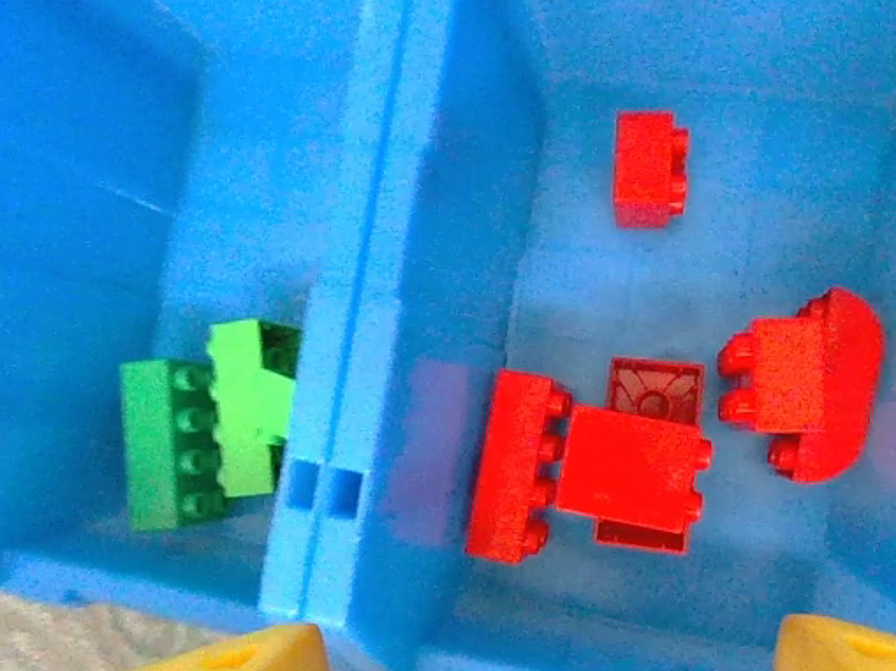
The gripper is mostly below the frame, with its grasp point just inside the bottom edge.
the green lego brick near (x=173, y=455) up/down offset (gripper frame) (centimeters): 6 down
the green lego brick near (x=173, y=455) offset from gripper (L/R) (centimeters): 14 left
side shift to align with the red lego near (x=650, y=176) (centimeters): 4 right
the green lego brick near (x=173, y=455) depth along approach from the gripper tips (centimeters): 15
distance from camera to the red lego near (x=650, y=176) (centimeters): 23
